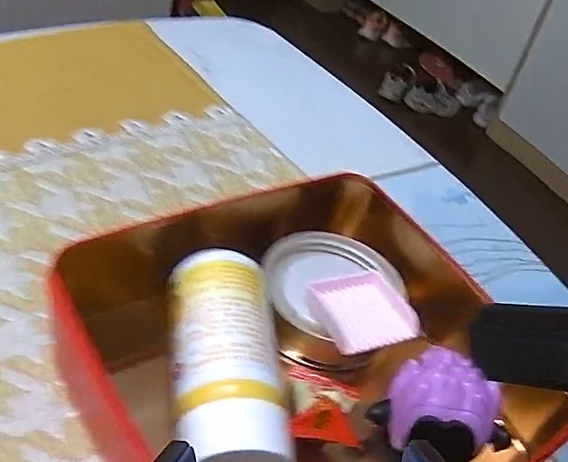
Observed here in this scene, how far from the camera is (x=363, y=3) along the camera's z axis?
103.25 inches

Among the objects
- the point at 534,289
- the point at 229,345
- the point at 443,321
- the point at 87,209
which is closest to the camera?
the point at 229,345

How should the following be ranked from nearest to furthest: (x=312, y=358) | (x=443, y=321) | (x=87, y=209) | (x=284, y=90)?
(x=312, y=358)
(x=443, y=321)
(x=87, y=209)
(x=284, y=90)

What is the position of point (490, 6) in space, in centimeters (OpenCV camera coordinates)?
(70.1, -79.3, 200.9)

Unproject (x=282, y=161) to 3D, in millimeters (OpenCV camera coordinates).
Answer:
(-1, -50, 447)

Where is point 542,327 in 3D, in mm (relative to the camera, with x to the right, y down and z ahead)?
(57, 20, 129)

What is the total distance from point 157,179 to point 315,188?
11.9 centimetres

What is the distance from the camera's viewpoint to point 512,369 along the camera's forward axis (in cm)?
13.4

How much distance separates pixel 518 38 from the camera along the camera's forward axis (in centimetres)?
194.9

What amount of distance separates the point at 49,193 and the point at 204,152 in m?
0.113

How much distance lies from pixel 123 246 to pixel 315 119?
0.866ft

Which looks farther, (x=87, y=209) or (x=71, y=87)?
(x=71, y=87)

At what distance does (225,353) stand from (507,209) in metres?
1.763

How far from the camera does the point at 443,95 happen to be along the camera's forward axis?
2.159 m

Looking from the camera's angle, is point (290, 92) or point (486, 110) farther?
point (486, 110)

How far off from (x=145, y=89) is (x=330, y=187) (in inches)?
8.36

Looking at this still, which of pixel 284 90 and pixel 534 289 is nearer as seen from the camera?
pixel 534 289

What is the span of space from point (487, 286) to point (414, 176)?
0.378 feet

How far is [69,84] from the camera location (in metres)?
0.461

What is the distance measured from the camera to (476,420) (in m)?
0.252

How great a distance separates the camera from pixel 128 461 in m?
0.211

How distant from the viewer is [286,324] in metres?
0.296

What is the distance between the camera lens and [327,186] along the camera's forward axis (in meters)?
0.337
